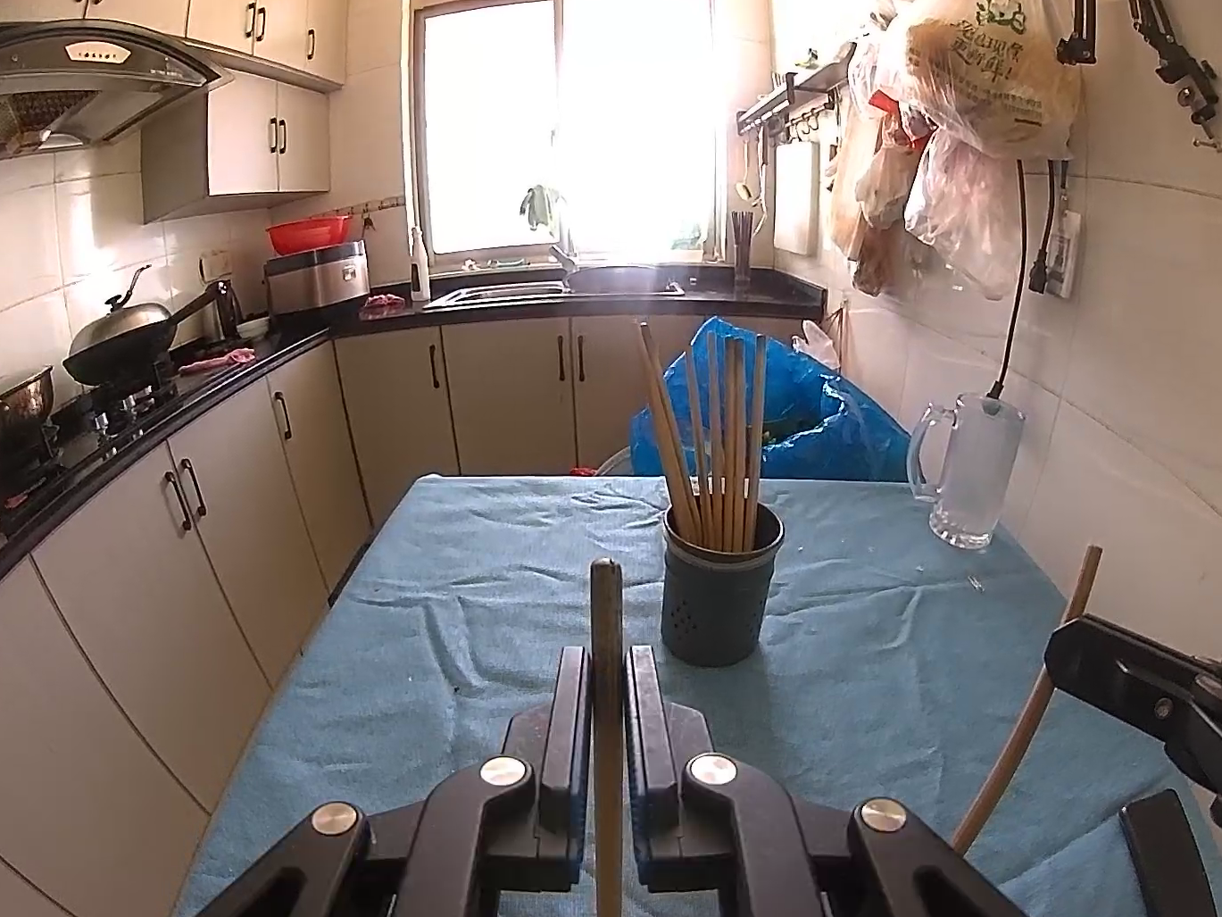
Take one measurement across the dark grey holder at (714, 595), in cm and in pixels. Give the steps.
Actual size: about 7.1 cm
Edges: (664, 584), (768, 586)
Size in the image = sqrt((768 - 664)^2 + (586 - 584)^2) = 104 px
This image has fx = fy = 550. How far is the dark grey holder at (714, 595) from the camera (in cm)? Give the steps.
Depth = focal length * actual size / size in the image = 550 * 7.1 / 104 = 37.5 cm
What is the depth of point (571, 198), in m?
1.785
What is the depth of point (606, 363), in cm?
148.0
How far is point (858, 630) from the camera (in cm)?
40.5
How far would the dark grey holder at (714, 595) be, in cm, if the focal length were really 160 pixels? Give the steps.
Depth = focal length * actual size / size in the image = 160 * 7.1 / 104 = 10.9 cm
